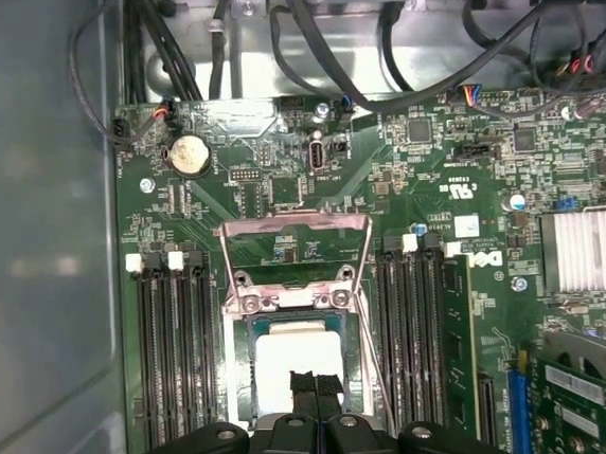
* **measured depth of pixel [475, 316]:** 22.8 centimetres
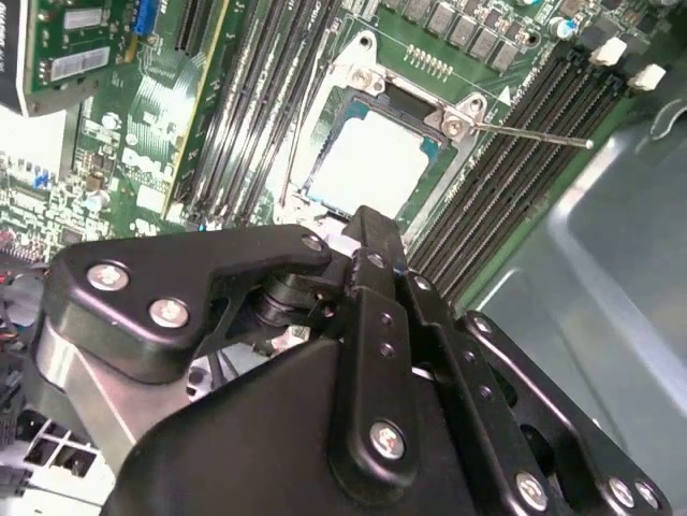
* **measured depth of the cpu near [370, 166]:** 20.1 centimetres
